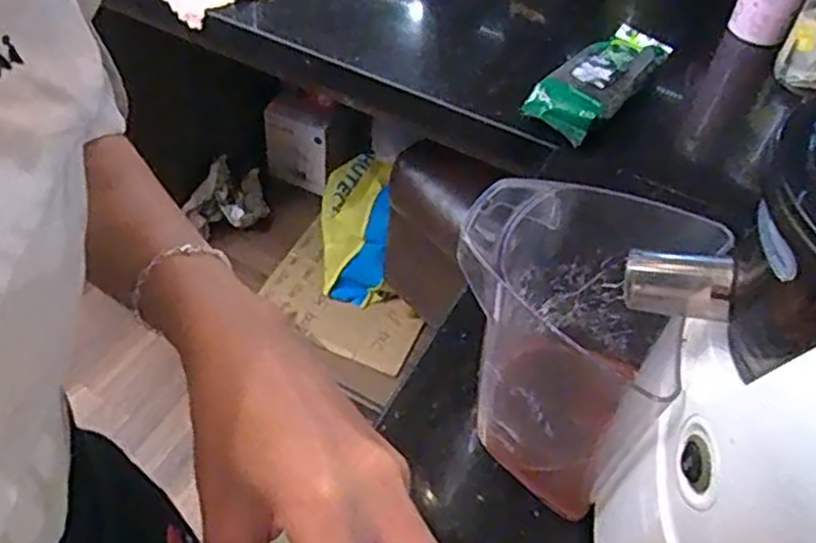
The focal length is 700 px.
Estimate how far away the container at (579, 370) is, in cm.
43.6
